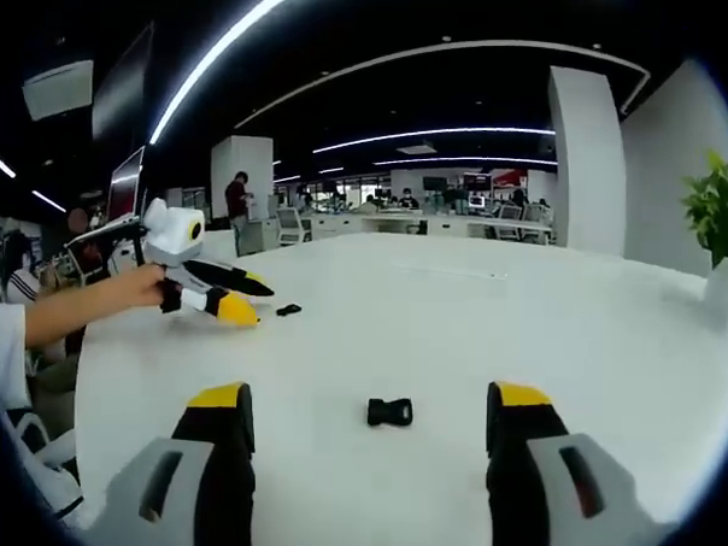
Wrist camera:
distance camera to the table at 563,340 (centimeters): 22.1
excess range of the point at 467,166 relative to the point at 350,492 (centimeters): 469.7
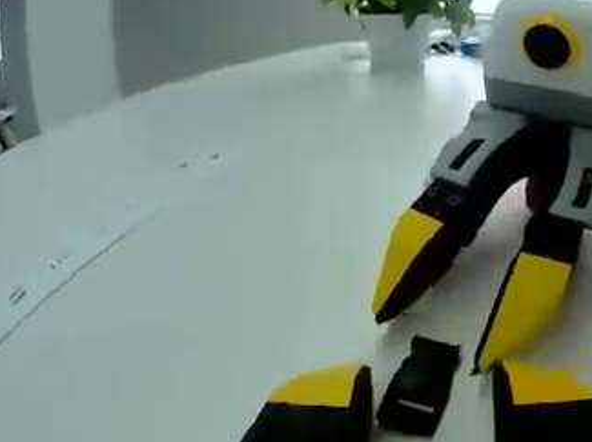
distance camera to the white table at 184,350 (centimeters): 16.4
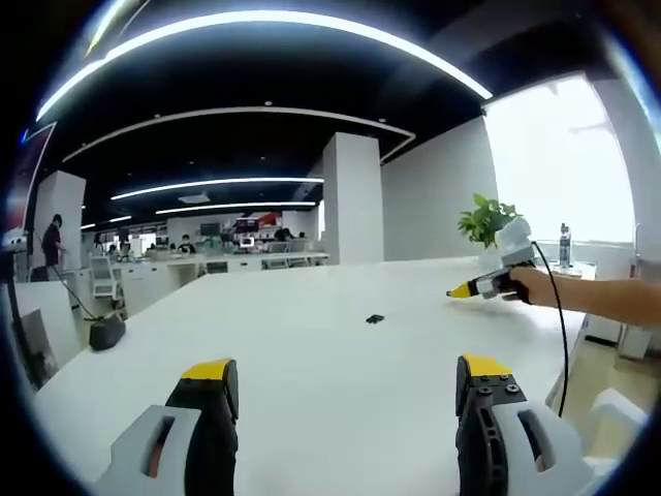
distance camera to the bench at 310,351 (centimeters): 25.3
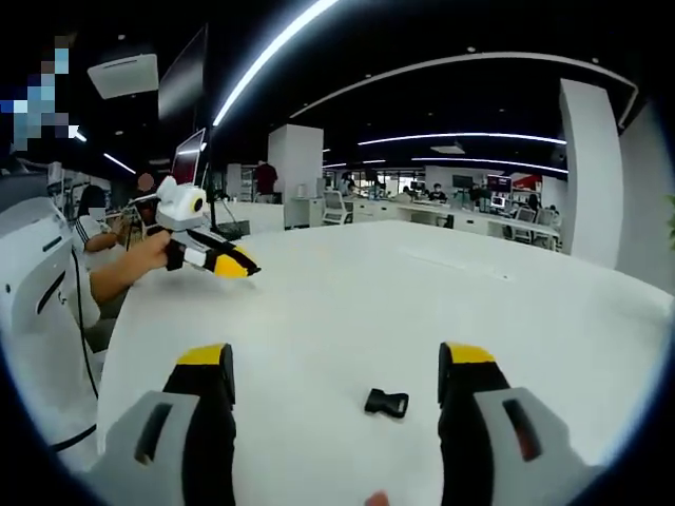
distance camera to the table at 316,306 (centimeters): 28.5
